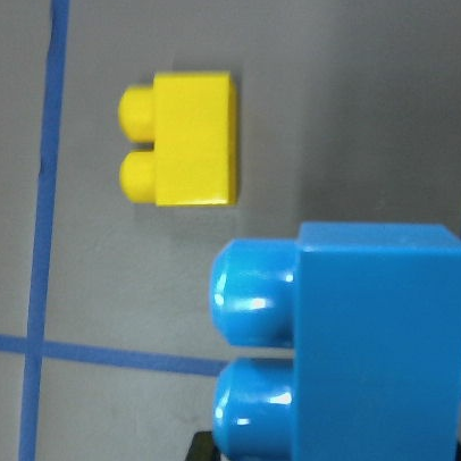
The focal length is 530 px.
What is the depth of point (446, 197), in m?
0.305
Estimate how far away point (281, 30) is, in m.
0.295
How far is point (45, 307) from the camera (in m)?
0.311
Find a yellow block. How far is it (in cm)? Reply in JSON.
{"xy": [185, 114], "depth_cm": 28.3}
